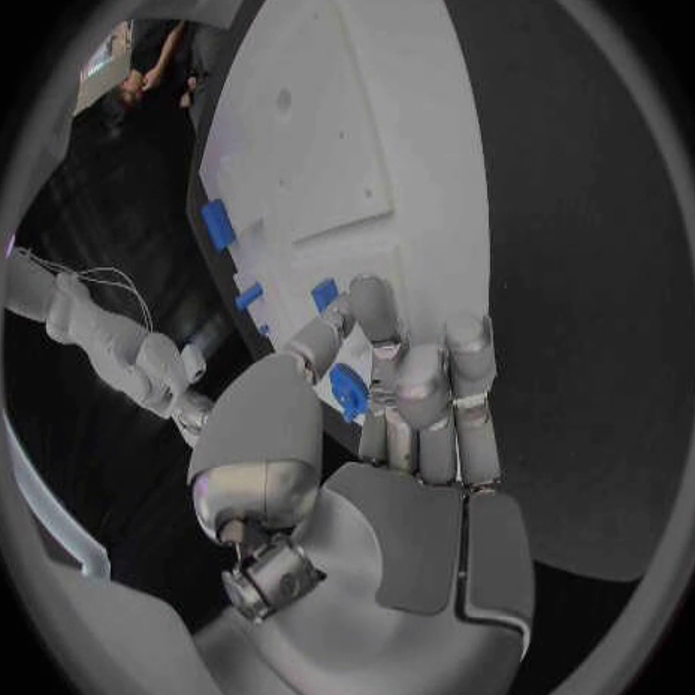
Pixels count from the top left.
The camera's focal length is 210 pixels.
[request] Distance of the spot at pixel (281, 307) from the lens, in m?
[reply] 0.255 m
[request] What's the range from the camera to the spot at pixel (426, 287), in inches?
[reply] 4.6 in
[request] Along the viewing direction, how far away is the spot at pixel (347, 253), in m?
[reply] 0.134 m
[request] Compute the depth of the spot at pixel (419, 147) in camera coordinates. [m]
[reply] 0.078 m
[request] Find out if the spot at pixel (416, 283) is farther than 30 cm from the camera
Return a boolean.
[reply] False
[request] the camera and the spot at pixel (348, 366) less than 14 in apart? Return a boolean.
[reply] True
